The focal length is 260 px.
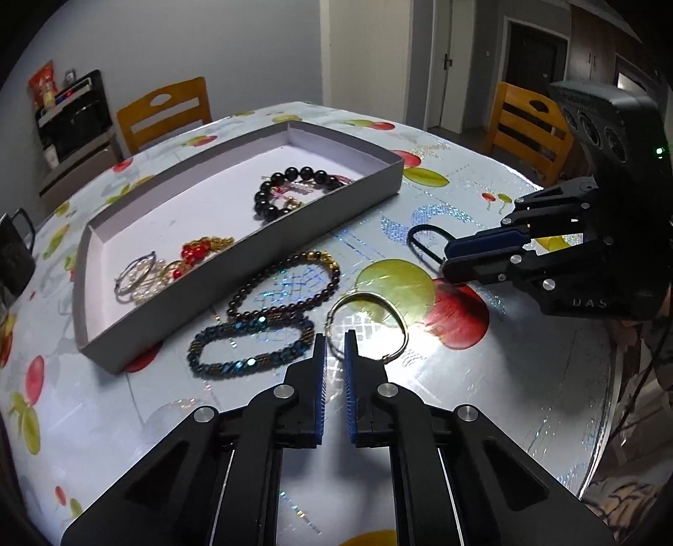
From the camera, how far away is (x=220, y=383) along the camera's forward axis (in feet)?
0.403

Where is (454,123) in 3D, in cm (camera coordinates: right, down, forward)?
(150.4, -198.0, 264.0)

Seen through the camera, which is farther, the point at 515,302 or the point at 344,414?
the point at 515,302

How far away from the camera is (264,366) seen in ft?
0.427

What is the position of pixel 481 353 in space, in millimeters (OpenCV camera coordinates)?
(85, 44, 131)

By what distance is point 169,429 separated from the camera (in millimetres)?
102

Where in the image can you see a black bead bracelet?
(295, 185)

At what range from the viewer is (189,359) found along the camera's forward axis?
12.9 centimetres

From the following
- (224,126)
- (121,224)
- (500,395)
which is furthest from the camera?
(224,126)

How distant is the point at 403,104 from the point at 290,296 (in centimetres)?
234.3

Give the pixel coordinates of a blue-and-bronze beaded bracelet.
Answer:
(253, 349)

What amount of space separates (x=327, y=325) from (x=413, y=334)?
50 mm

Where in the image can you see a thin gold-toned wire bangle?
(370,324)

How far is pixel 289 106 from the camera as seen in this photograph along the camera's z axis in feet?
1.738

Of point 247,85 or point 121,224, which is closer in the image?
point 121,224

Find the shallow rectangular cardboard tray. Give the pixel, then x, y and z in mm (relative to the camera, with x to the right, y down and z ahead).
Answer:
[337, 210], at (0, -50, 188)

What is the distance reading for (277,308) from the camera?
15.2cm

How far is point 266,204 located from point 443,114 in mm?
3509

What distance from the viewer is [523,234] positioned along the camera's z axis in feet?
0.427

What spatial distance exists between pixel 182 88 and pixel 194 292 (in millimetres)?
1160

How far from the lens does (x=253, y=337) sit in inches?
5.58
